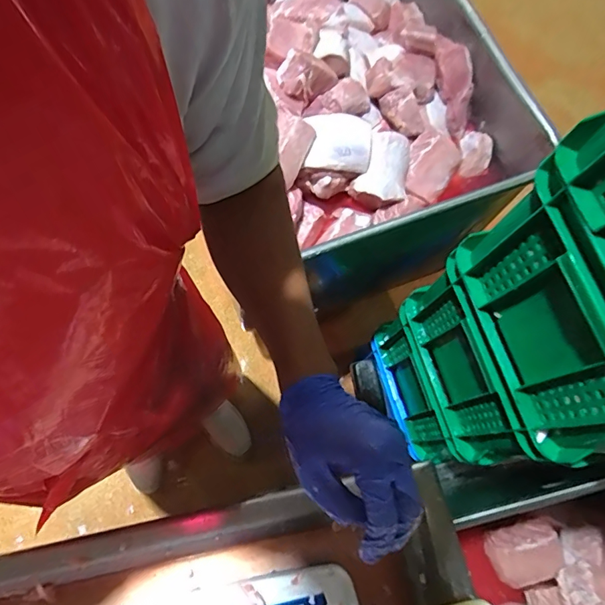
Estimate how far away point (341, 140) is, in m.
0.898
